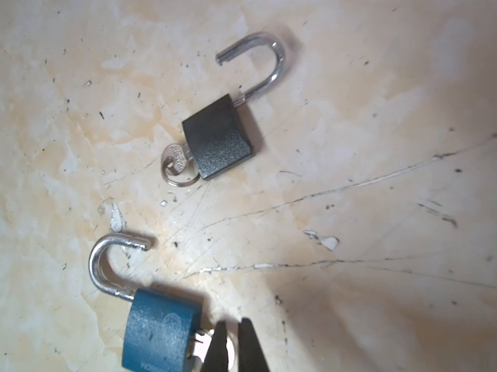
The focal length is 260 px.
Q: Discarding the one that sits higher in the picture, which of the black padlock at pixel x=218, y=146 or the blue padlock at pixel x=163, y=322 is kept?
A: the blue padlock
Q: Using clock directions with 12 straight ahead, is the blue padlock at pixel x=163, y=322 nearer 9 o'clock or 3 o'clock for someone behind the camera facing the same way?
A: 9 o'clock
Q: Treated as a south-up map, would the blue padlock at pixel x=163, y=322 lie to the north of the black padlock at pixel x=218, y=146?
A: yes
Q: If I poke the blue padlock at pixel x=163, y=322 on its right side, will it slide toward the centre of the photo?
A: no
